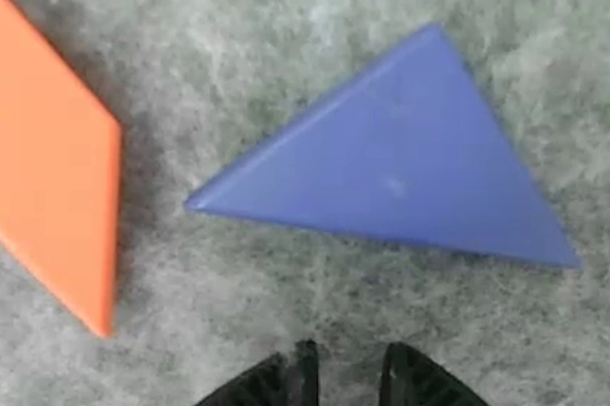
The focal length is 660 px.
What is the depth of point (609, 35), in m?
0.111
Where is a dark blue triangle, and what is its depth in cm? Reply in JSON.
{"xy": [400, 157], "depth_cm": 10.1}
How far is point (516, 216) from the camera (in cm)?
10.5
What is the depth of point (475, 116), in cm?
10.1
